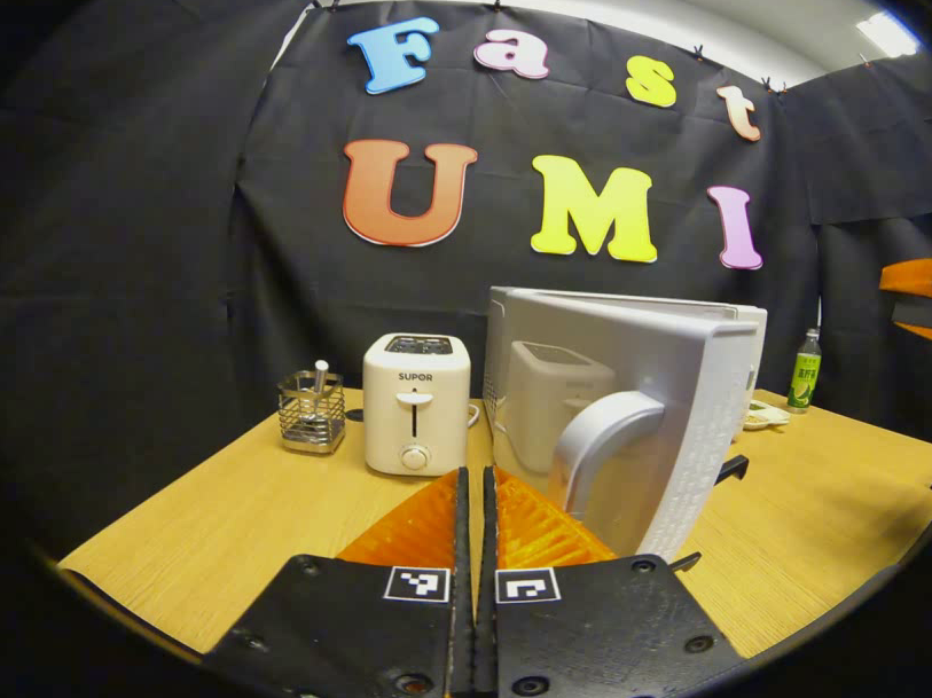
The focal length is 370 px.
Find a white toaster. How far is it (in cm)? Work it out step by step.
Position in the image: (418, 367)
Opposite edges: (363, 405), (468, 405)
Apparent size = 468 - 363 = 105 px
True size: about 11.2 cm
Distance = focal length * true size / apparent size = 370 * 11.2 / 105 = 39.5 cm
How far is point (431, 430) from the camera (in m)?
0.368
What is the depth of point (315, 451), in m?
0.386
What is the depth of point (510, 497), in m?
0.115
